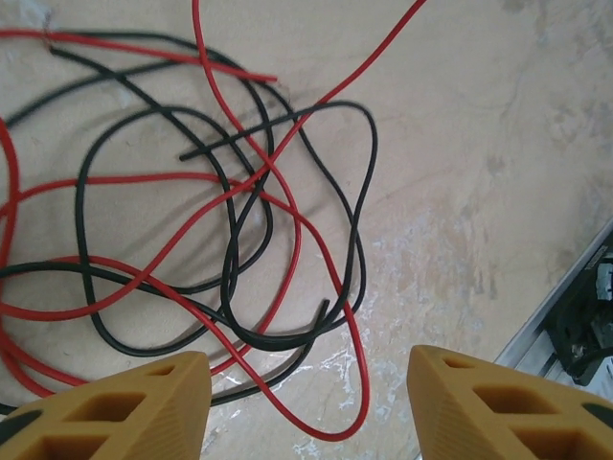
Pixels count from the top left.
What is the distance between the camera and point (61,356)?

Somewhere near 15.1 cm.

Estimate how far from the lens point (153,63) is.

17.9 cm.

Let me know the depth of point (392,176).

Looks like 24.6 cm.

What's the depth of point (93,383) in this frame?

Approximately 7.4 cm.

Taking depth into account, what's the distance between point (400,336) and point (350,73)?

Close to 17.0 cm.

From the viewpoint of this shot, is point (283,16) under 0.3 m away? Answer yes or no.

Yes.

